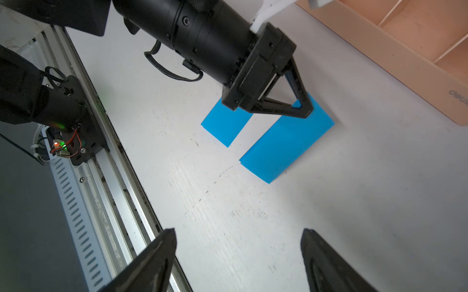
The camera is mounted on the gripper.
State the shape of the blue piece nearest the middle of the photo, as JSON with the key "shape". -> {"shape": "rectangle"}
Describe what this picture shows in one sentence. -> A black robot arm with a gripper reaches over flat blue pieces on a pale tabletop, with a wooden tray or box at the upper right and the dark fingertips of another gripper at the bottom edge.
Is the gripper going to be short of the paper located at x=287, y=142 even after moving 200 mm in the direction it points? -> no
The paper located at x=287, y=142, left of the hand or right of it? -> right
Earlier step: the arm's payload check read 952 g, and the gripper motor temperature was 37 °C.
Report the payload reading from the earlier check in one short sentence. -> The payload check read 952 g.
